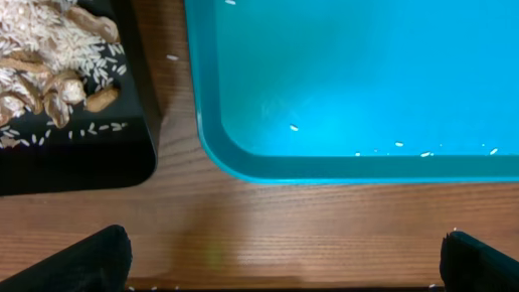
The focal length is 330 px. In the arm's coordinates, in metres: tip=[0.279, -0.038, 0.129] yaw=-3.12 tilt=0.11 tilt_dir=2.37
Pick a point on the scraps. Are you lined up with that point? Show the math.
Scraps: pixel (34, 16)
Going straight down, the gripper lands at: (269, 72)
Offset right in the picture ≈ -0.125 m
Offset up in the picture ≈ 0.039 m
Picture right, in the arm's axes = (cos(yaw), sin(yaw)) = (cos(-3.12), sin(-3.12)) = (-1.000, -0.022)
Picture up, in the arm's axes = (-sin(yaw), cos(yaw)) = (0.022, -1.000)
Move = offset right × picture right + offset up × picture up = -0.125 × (-1.000, -0.022) + 0.039 × (0.022, -1.000) = (0.126, -0.036) m
Target = tip + move = (0.279, -0.038) + (0.126, -0.036) = (0.405, -0.074) m
Length of the move = √(0.126² + (-0.036)²) = 0.131 m
Lined up (within 0.02 m)? 0.131 ≥ 0.02, so no
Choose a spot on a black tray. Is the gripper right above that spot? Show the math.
Black tray: pixel (65, 161)
Going straight down, the gripper lands at: (269, 72)
Offset right in the picture ≈ -0.142 m
Offset up in the picture ≈ -0.059 m
Picture right, in the arm's axes = (cos(yaw), sin(yaw)) = (cos(-3.12), sin(-3.12)) = (-1.000, -0.022)
Picture up, in the arm's axes = (-sin(yaw), cos(yaw)) = (0.022, -1.000)
Move = offset right × picture right + offset up × picture up = -0.142 × (-1.000, -0.022) + (-0.059) × (0.022, -1.000) = (0.141, 0.062) m
Target = tip + move = (0.279, -0.038) + (0.141, 0.062) = (0.420, 0.024) m
Length of the move = √(0.141² + 0.062²) = 0.154 m
Lined up (within 0.02 m)? 0.154 ≥ 0.02, so no
